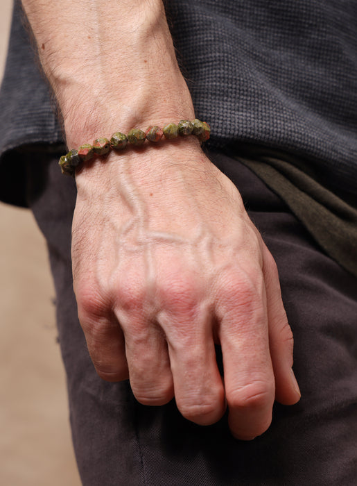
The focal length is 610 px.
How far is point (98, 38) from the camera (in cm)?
29.2
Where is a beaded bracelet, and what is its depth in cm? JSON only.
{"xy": [133, 139], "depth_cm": 27.6}
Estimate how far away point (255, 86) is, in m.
0.323
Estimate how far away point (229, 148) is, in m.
0.324
